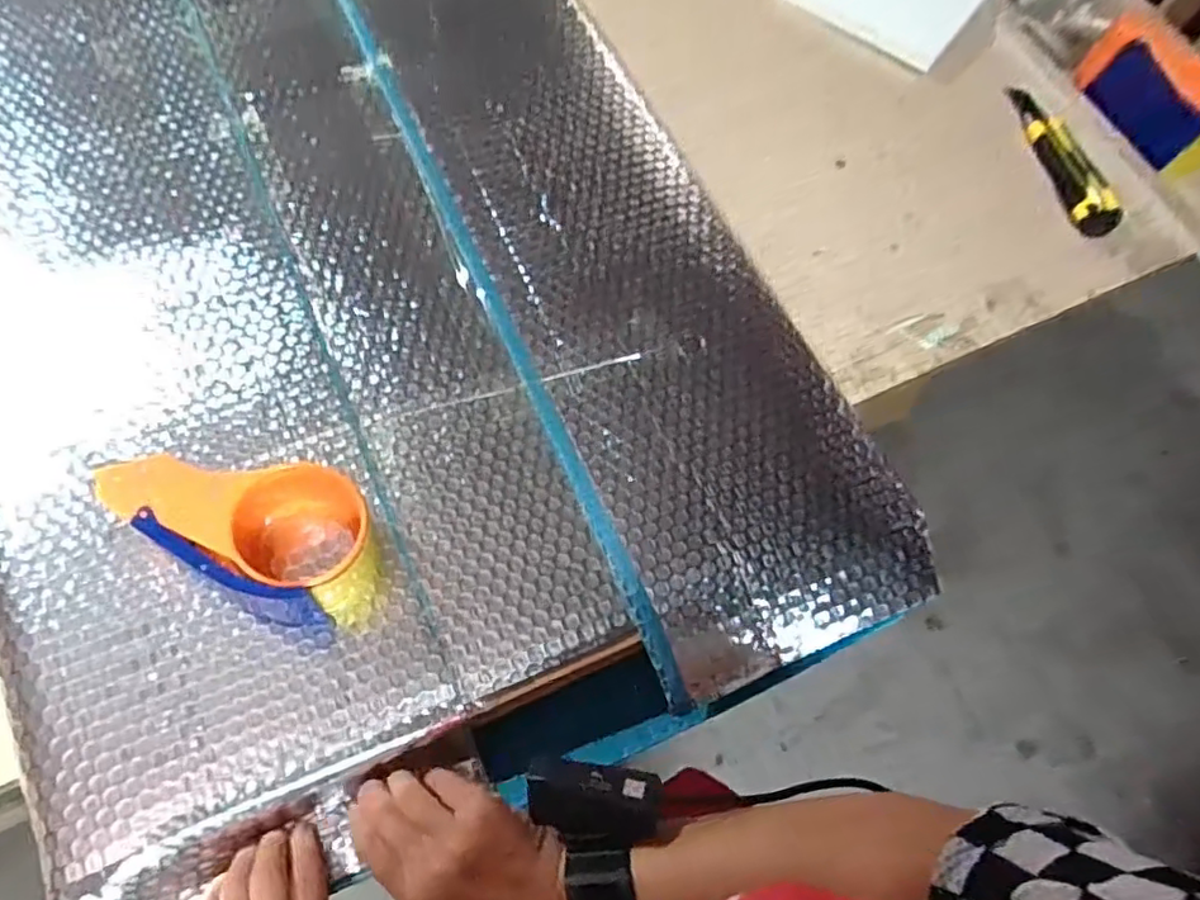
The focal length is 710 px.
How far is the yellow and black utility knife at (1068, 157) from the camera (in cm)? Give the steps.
Opposite edges: (1016, 87), (1106, 236)
Real size across the view ~ 17.0 cm
Size in the image = sqrt((1106 - 1016)**2 + (236 - 87)**2) = 174 px
Depth = focal length * real size / size in the image = 710 * 17.0 / 174 = 69.4 cm
